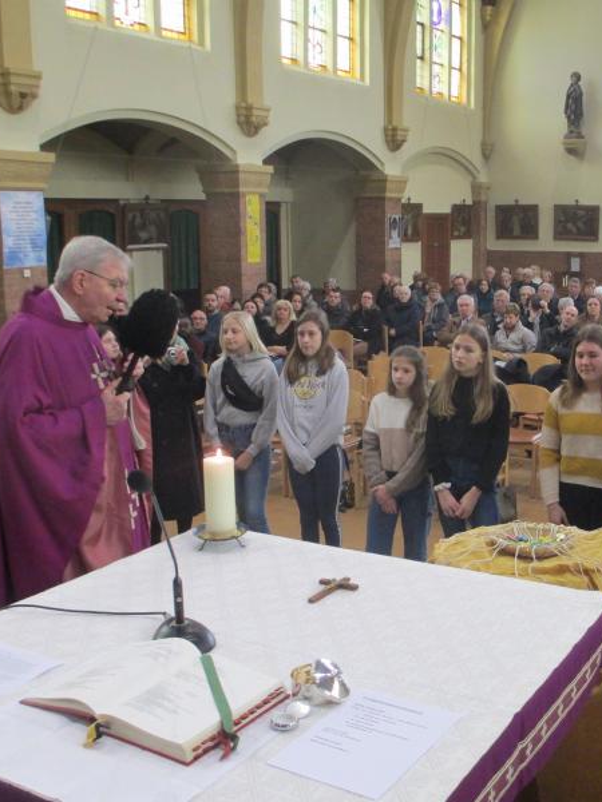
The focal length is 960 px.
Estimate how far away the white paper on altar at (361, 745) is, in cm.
162.0
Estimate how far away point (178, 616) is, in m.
2.014
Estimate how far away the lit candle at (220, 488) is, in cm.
246.1
